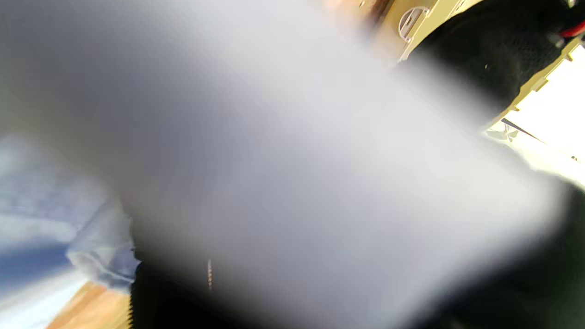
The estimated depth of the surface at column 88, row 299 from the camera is 9.4 inches.
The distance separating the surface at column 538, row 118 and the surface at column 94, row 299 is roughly 49.6 inches.
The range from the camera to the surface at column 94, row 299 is 9.7 inches.
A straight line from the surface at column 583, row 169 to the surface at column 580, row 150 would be 2.5 inches long.
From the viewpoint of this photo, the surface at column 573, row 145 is 32.3 inches away.
